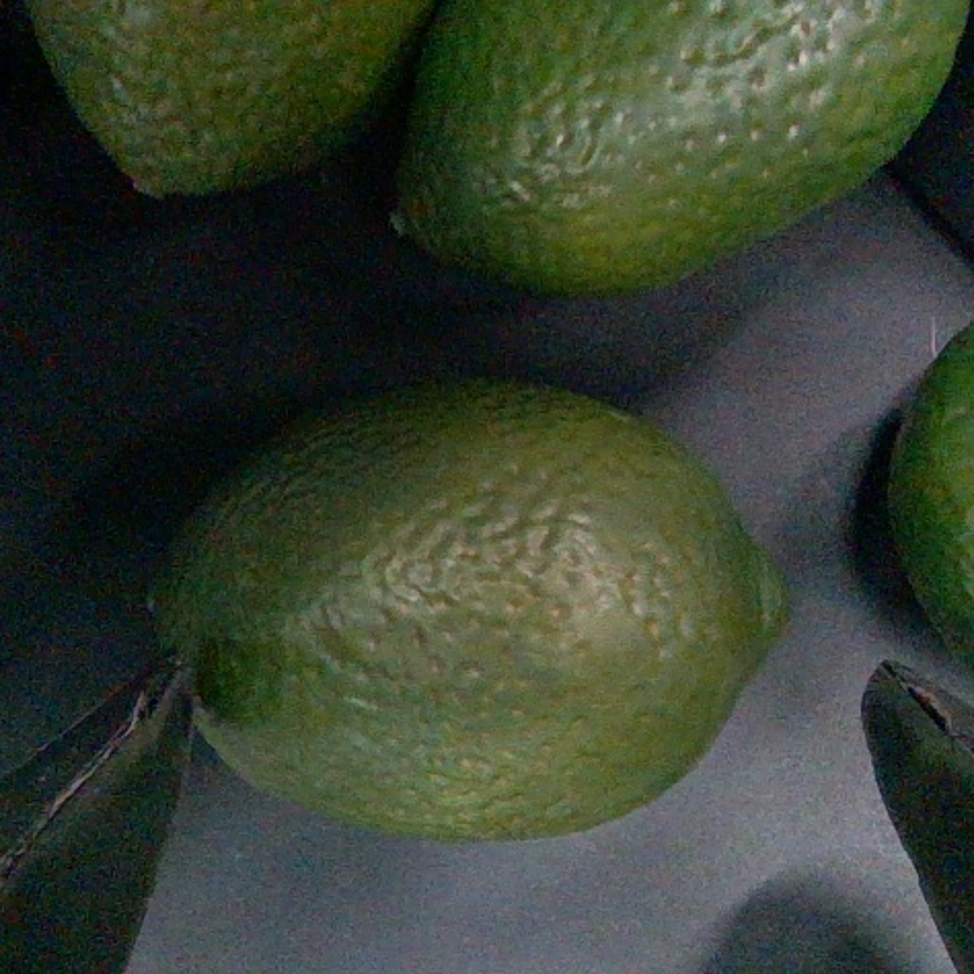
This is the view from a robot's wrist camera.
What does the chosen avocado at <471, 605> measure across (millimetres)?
59 mm wide.
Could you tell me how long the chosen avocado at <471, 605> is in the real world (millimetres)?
Estimated 89 mm.
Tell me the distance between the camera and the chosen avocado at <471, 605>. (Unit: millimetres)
The depth is 92 mm.
